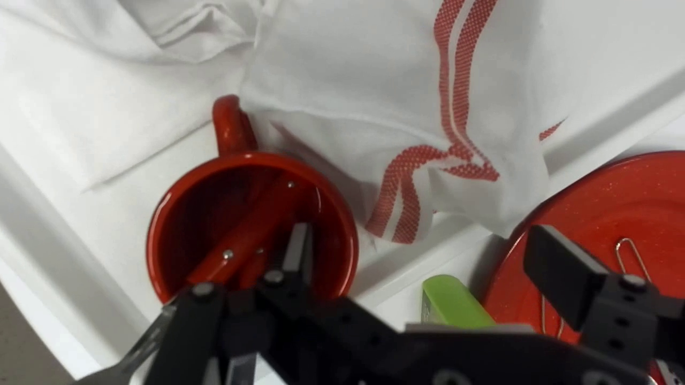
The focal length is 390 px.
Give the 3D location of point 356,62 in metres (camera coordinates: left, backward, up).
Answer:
(-0.006, -0.147, 0.049)

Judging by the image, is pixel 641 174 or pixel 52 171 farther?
pixel 641 174

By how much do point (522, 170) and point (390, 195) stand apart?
5.3 centimetres

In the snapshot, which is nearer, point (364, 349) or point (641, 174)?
point (364, 349)

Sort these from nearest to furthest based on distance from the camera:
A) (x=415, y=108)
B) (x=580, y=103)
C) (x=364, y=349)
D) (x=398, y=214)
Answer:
(x=364, y=349) < (x=415, y=108) < (x=398, y=214) < (x=580, y=103)

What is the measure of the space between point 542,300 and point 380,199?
7.62 inches

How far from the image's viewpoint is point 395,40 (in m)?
0.161

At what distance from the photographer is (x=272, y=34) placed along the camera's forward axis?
14.5cm

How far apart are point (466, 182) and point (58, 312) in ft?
0.783

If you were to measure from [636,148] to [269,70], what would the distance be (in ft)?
0.877

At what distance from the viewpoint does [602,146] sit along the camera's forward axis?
24.4 centimetres

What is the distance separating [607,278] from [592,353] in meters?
0.052

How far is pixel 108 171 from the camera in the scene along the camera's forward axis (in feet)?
0.743

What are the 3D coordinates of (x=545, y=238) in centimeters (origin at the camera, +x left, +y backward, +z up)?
(-7.7, -14.8, -1.7)

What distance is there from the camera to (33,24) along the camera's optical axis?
0.201 m

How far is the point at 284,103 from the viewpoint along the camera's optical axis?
0.411ft

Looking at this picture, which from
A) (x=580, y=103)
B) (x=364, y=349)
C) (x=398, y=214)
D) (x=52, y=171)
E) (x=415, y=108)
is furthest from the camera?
(x=580, y=103)

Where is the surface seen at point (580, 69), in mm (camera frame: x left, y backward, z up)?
(-154, -253, 79)

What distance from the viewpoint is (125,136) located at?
22.2cm

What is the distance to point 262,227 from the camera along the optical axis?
0.190 metres

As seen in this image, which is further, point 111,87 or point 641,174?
point 641,174

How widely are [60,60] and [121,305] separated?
5.92 inches

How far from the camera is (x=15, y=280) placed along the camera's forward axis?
9.68 inches
